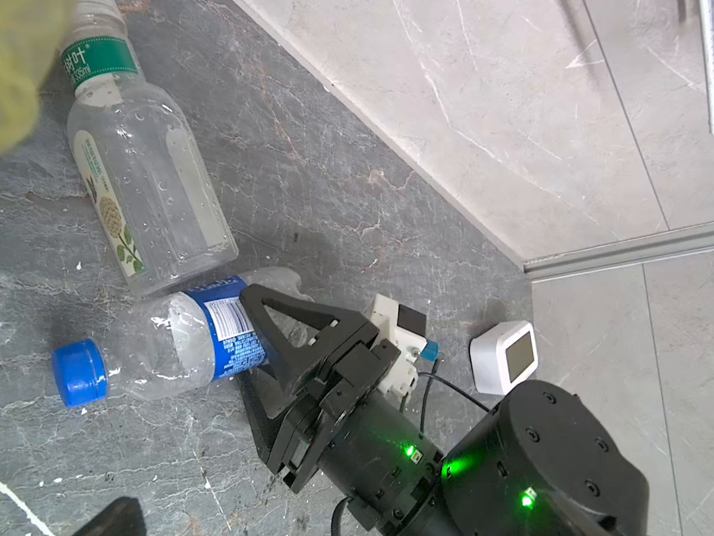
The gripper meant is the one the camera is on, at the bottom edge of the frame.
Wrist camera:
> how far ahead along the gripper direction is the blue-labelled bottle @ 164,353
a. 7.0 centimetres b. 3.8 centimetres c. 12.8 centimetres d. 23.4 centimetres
c.
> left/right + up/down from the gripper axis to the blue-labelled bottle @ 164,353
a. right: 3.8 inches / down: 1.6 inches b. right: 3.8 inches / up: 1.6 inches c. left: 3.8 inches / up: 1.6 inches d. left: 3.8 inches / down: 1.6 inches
d.
